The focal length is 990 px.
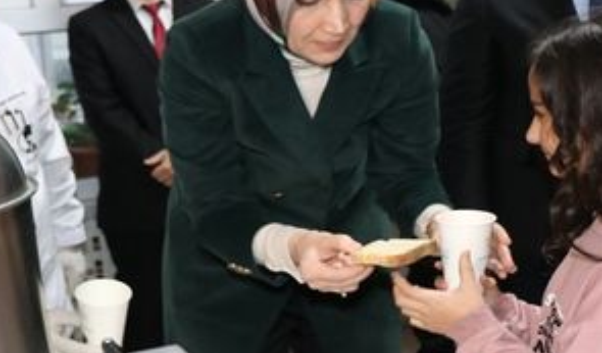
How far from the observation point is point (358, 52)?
1682 millimetres

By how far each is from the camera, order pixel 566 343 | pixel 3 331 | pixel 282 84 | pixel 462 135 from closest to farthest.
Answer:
pixel 3 331
pixel 566 343
pixel 282 84
pixel 462 135

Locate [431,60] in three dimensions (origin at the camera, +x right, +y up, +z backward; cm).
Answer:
(23, 21, -177)

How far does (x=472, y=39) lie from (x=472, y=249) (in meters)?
1.02

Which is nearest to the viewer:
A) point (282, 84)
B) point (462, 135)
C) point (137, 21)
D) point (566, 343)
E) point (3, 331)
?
point (3, 331)

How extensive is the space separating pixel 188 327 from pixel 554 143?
768 mm

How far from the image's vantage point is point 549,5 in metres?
2.19

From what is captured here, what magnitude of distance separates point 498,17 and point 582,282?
0.98 m

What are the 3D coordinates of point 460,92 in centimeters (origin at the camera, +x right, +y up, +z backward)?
(36, 19, -228)

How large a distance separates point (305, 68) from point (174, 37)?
0.75 feet

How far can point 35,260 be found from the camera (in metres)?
1.03

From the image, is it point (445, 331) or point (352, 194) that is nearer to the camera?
point (445, 331)

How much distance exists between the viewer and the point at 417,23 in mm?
1763

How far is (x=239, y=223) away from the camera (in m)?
1.65

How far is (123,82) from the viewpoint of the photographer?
124 inches

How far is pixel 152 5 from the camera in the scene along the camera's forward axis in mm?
3175

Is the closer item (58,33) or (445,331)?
(445,331)

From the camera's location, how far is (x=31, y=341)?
3.29 ft

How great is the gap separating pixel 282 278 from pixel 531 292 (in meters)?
0.84

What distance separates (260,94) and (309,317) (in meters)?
0.41

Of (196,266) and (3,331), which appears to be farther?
(196,266)

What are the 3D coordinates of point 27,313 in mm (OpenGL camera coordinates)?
(-276, -138, -997)

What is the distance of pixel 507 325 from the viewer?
4.83 ft
